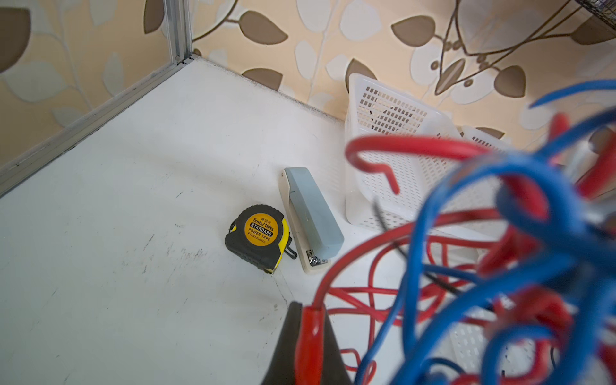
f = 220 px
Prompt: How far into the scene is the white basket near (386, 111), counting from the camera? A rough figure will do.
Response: It's about 52 cm away.

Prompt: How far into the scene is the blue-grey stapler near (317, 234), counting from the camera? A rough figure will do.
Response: It's about 26 cm away.

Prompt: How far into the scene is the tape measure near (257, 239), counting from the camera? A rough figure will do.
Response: It's about 26 cm away.

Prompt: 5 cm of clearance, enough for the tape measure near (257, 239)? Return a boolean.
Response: false

